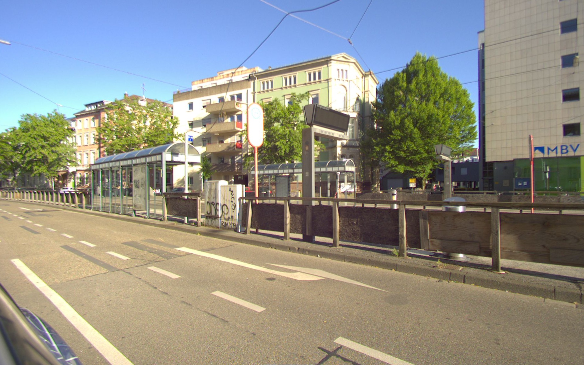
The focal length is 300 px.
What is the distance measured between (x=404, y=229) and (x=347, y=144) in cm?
3002

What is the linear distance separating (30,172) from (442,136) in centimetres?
7475

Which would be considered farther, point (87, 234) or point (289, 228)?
point (87, 234)

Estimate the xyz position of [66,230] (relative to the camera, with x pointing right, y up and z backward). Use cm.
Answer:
(-757, -164, -1040)

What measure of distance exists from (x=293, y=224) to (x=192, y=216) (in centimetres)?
431

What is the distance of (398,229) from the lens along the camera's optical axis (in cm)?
561

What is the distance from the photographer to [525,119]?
31540mm

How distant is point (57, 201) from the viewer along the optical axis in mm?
21855

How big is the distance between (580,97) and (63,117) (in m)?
76.3

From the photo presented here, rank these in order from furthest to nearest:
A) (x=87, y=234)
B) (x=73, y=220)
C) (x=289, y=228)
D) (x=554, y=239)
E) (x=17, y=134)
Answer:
(x=17, y=134) → (x=73, y=220) → (x=87, y=234) → (x=289, y=228) → (x=554, y=239)

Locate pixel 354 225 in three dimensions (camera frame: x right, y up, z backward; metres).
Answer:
(1.39, -0.89, -6.25)

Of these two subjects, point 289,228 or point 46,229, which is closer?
point 289,228

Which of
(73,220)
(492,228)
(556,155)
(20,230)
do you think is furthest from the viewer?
(556,155)

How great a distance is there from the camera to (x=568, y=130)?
114ft

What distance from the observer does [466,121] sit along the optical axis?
1191 inches

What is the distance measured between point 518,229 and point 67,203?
24328 millimetres

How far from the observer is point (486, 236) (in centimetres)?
471

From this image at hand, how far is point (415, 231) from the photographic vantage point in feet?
17.8

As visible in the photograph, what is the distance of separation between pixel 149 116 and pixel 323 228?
43.9 meters

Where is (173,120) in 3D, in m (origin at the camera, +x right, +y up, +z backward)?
(-17.31, 9.02, -46.12)

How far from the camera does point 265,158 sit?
3576 centimetres

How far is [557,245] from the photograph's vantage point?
13.7ft
